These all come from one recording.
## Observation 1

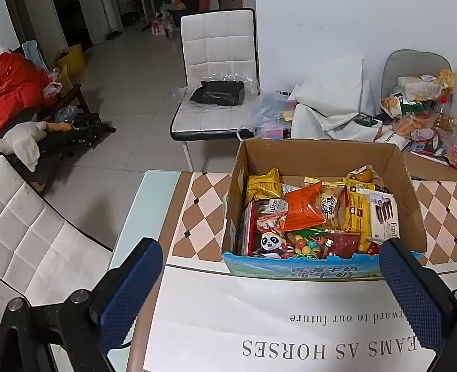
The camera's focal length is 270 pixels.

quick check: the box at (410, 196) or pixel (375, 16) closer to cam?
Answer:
the box at (410, 196)
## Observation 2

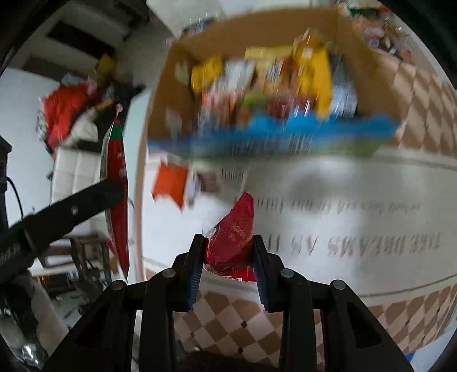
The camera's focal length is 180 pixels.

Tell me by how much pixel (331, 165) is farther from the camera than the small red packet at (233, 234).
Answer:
13.1 cm
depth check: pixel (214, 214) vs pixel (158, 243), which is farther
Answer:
pixel (158, 243)
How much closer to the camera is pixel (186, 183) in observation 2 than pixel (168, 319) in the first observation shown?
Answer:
7.8 cm
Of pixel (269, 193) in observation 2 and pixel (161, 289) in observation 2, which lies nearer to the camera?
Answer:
pixel (161, 289) in observation 2
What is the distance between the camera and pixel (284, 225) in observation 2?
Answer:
27.0 cm
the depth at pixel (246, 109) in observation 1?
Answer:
115.0 cm
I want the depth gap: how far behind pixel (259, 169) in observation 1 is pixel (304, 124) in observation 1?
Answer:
42.1 cm
